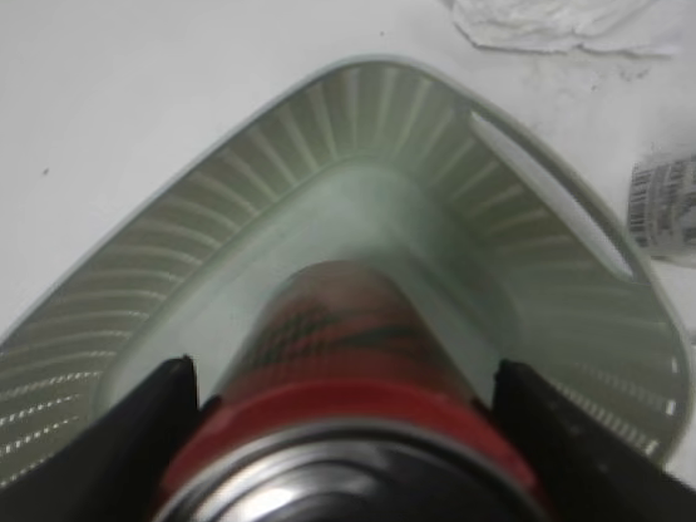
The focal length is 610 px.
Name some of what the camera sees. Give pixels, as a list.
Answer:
- carton (685,206)

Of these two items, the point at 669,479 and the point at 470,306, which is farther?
the point at 470,306

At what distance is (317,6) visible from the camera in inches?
10.16

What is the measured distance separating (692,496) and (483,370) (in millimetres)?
180

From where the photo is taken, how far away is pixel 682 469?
25.9 cm

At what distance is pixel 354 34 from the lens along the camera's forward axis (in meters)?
0.26

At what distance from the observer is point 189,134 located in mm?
257

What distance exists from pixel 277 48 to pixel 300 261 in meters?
0.09

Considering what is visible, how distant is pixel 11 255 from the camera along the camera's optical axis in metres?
0.25

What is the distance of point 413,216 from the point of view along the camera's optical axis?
0.26 m

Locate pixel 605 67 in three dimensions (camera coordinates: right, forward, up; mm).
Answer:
(106, 257, 80)

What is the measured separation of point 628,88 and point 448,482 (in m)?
0.23

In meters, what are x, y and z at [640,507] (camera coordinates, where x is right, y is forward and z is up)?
(0.034, 0.074, -0.029)

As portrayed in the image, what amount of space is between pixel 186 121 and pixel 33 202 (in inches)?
2.83

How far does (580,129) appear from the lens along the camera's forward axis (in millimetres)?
257

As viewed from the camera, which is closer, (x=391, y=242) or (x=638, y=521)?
(x=638, y=521)

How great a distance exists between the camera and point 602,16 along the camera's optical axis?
25.6 cm
